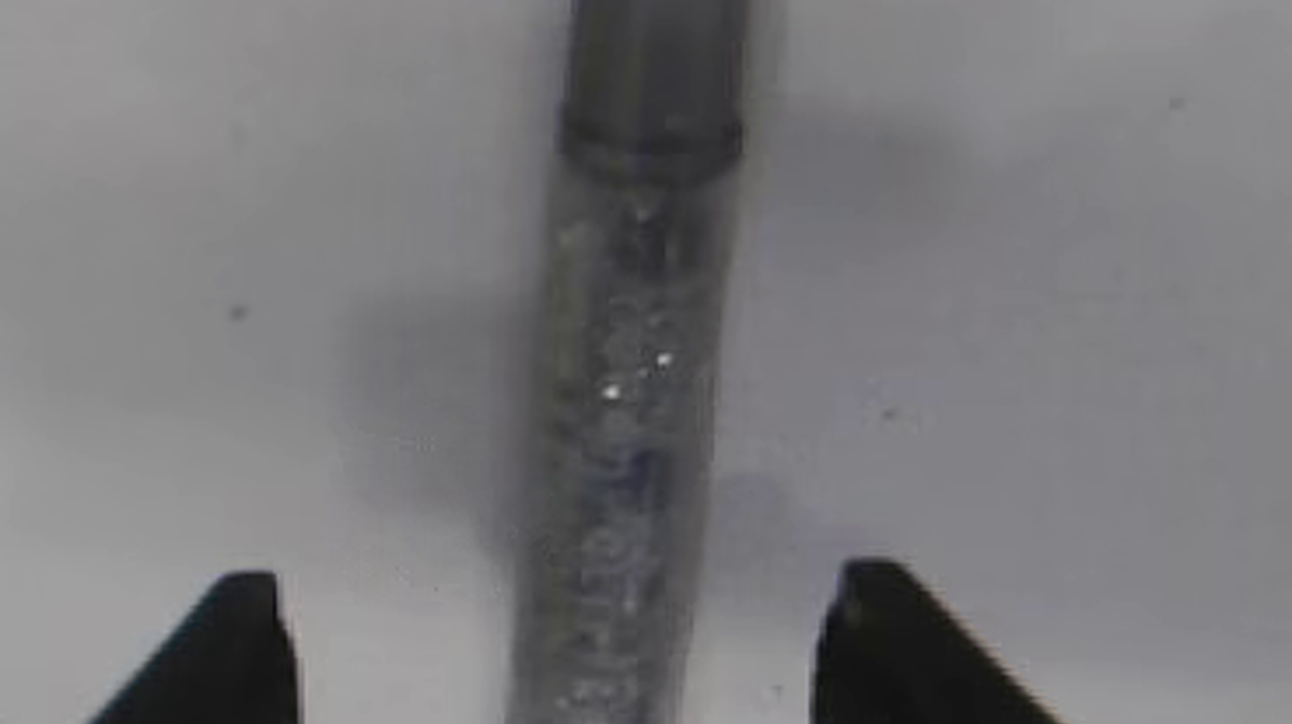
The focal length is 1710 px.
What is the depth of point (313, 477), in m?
0.152
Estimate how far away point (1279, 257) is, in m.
0.131
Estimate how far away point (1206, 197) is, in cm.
13.0
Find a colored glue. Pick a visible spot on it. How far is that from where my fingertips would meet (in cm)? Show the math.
Where the fingertips would meet: at (545, 617), depth ≈ 12.1 cm
Colored glue: at (624, 536), depth ≈ 13.7 cm
Ahead = object depth − fingertip depth = 13.7 − 12.1 = 1.6 cm
Right of the fingertips ≈ 0.6 cm
Down from the fingertips ≈ -0.3 cm
Total distance = √(ahead² + right² + down²) = √(1.6² + 0.6² + (-0.3)²) = 1.7 cm
